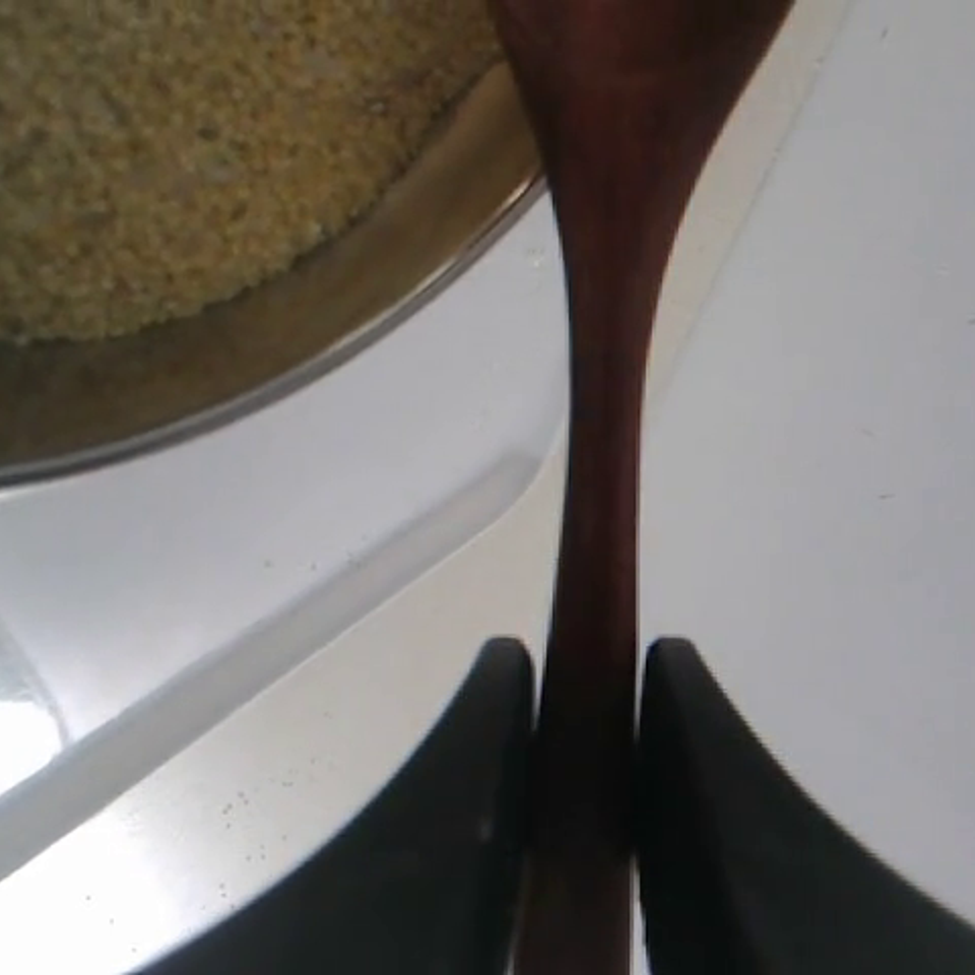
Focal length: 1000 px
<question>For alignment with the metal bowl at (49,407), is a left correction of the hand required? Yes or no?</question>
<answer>yes</answer>
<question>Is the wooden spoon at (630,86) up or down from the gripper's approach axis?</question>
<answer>The gripper should go up.</answer>
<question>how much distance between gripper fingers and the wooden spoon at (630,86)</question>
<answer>7.3 centimeters in a straight line.</answer>
